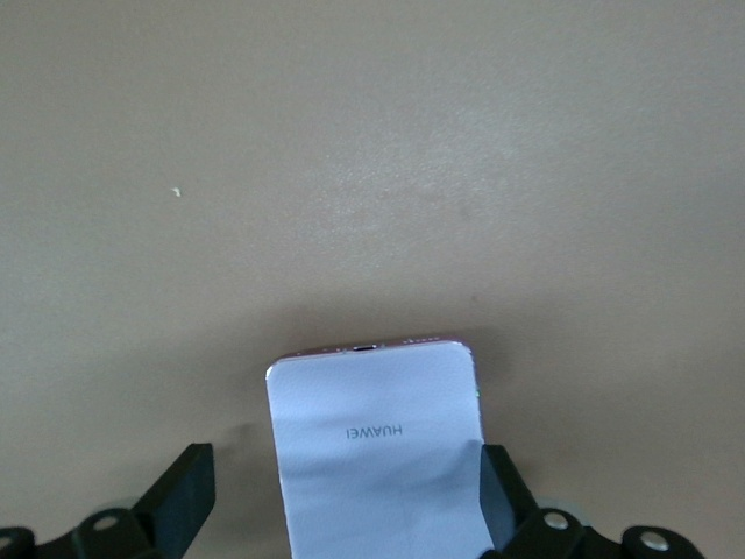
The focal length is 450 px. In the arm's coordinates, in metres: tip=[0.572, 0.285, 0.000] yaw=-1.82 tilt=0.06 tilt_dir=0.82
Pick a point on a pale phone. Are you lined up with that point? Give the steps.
Pale phone: pixel (378, 448)
Spot straight below the gripper: (347, 455)
Offset right in the image: about 0.012 m
Offset up in the image: about 0.005 m
Image right, in the arm's axes = (cos(yaw), sin(yaw)) = (cos(-1.82), sin(-1.82)) = (-0.247, -0.969)
Image up, in the arm's axes = (-sin(yaw), cos(yaw)) = (0.969, -0.247)
Move = offset right * image right + offset up * image up = 0.012 * (-0.247, -0.969) + 0.005 * (0.969, -0.247) = (0.002, -0.013) m
Target = tip + move = (0.572, 0.285) + (0.002, -0.013) = (0.574, 0.272) m
Length of the move = sqrt(0.002^2 + (-0.013)^2) = 0.013 m
Lined up (within 0.02 m)? 0.013 < 0.02, so yes
